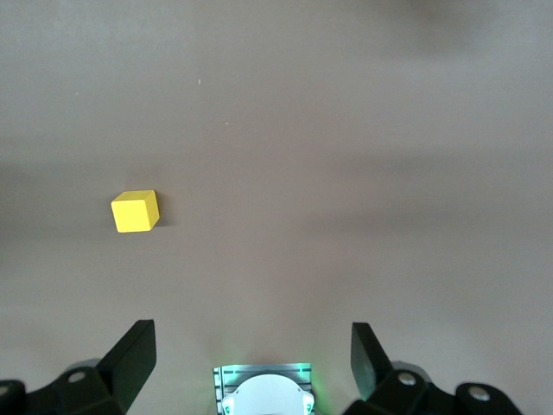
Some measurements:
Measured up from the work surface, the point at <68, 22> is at 0.000 meters.
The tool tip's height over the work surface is 0.371 meters.
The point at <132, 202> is 0.053 meters above the work surface.
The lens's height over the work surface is 0.504 meters.
